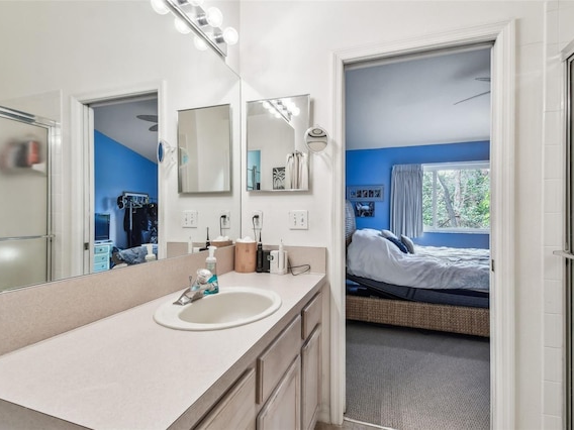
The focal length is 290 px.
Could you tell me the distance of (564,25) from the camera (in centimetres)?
127

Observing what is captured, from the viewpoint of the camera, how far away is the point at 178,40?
4.52 feet

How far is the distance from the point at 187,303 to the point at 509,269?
4.78ft

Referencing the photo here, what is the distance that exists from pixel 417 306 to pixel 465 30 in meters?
2.27

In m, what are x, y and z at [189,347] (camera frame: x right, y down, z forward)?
(-0.25, 0.34, 0.75)

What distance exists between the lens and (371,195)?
5251 millimetres

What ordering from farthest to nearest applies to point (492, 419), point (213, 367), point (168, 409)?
point (492, 419) → point (213, 367) → point (168, 409)

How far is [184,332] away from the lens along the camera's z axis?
844mm

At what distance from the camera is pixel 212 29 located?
1.58 m

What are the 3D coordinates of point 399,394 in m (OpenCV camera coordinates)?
(0.73, 1.17, 1.84)

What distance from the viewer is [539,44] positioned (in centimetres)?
130

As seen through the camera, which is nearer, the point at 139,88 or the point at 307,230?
the point at 139,88

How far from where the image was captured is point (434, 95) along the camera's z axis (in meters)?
3.04

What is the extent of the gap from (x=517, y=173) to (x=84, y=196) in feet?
5.90

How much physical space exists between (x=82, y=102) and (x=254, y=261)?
1.10m

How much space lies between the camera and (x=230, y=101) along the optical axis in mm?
1783

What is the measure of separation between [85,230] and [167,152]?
522mm

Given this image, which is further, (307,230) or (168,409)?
(307,230)

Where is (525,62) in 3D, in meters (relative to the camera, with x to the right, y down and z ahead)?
(1.12, -0.72, 1.31)

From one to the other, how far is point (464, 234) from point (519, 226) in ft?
13.0

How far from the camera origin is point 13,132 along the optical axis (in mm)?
746

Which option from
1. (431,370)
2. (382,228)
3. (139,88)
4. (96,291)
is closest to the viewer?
(96,291)

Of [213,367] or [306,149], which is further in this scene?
[306,149]
